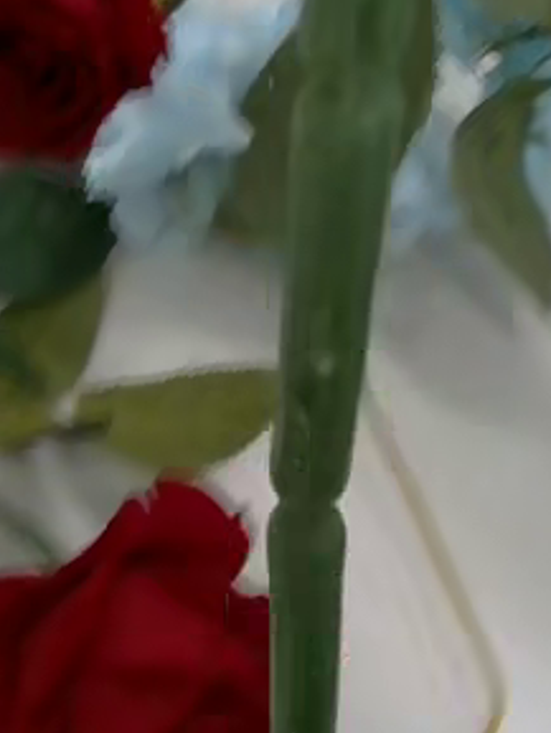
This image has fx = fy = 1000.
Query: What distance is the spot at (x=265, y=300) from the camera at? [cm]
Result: 39 cm from the camera.
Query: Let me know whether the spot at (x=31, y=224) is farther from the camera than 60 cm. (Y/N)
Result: N
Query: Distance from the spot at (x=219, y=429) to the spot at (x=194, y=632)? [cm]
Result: Around 8 cm.
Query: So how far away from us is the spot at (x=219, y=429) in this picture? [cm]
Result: The camera is 31 cm from the spot at (x=219, y=429).
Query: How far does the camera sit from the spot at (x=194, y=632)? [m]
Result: Estimated at 0.24 m.
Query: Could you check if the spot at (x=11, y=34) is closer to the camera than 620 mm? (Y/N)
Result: Y
